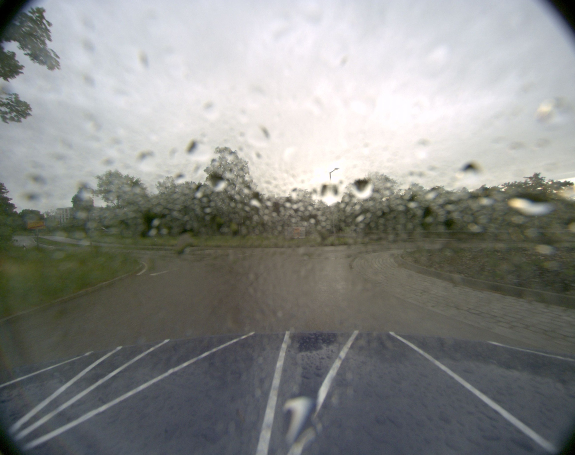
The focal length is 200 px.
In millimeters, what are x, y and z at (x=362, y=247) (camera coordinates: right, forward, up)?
(7053, 19244, -1651)

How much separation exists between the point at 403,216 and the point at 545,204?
1956 centimetres

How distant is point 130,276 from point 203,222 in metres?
50.7

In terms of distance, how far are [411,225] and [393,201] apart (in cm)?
650

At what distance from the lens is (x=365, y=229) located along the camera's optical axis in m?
50.3

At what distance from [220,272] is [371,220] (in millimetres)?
47301

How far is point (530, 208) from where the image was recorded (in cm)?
2360

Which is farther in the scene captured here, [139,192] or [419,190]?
[139,192]

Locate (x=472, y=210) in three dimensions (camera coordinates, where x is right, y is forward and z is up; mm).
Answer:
(27369, 30040, 2869)

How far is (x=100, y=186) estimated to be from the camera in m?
69.1

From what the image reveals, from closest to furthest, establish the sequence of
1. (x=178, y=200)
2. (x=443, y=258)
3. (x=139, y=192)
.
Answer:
(x=443, y=258)
(x=178, y=200)
(x=139, y=192)

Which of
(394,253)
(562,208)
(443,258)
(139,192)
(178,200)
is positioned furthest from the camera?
(139,192)

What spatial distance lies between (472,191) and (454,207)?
5969 millimetres

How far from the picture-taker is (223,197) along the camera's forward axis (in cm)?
4905

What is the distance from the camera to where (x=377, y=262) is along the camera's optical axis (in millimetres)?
9938

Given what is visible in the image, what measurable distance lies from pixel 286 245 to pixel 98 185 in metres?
87.6

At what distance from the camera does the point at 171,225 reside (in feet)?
168

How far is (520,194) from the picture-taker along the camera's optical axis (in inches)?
1029

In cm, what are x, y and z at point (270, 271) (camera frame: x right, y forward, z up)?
(-75, 862, -178)

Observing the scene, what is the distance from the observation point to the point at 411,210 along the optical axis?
42171 millimetres

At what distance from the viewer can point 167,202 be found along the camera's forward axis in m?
51.1

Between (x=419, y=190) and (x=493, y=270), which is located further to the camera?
(x=419, y=190)

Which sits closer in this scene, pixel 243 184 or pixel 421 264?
pixel 421 264
